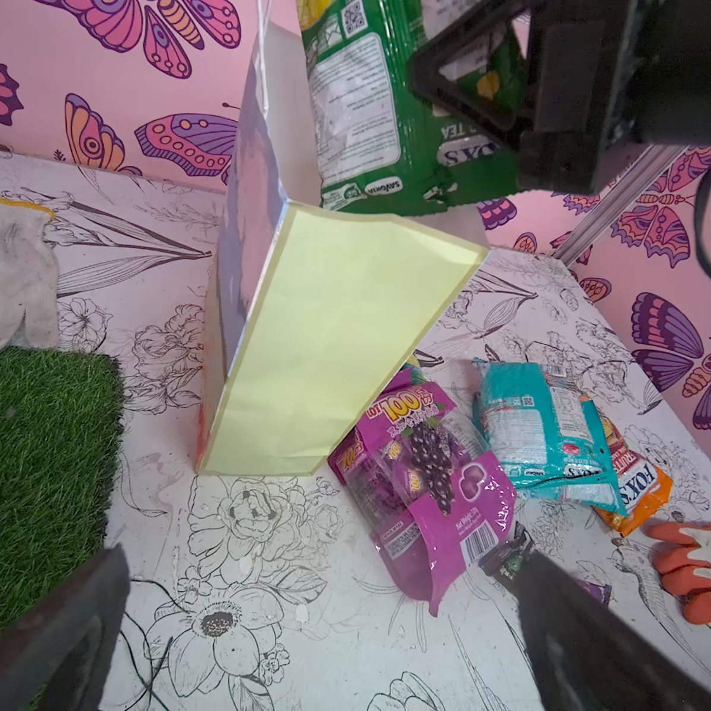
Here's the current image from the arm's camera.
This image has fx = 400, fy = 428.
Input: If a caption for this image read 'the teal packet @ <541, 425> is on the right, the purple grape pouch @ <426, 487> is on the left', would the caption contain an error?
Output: no
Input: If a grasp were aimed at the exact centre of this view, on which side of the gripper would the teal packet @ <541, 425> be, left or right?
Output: right
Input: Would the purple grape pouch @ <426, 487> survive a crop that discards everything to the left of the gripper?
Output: yes
